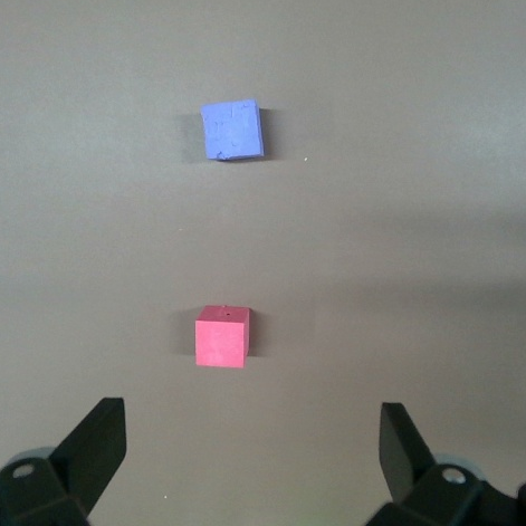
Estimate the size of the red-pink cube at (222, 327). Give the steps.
Physical size ≈ 7.6 cm
Edge pixels: (221, 366), (223, 306)
Size in the image = √((223 - 221)² + (366 - 306)²) = 60 px
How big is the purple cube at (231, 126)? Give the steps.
Physical size ≈ 6.2 cm
Edge pixels: (229, 101), (235, 159)
Size in the image = √((235 - 229)² + (159 - 101)²) = 58 px
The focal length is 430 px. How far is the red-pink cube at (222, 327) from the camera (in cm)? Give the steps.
Distance from the camera = focal length · physical size / size in the image = 430 · 7.6 / 60 = 54.5 cm
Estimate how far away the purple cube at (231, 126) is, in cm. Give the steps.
Distance from the camera = focal length · physical size / size in the image = 430 · 6.2 / 58 = 46.0 cm
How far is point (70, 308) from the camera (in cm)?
58.7
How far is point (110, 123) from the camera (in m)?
0.536
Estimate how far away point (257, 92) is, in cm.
52.3
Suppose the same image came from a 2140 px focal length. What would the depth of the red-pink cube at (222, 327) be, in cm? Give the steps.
Distance from the camera = focal length · physical size / size in the image = 2140 · 7.6 / 60 = 271.1 cm
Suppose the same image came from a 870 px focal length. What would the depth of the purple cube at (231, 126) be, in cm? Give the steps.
Distance from the camera = focal length · physical size / size in the image = 870 · 6.2 / 58 = 93.0 cm
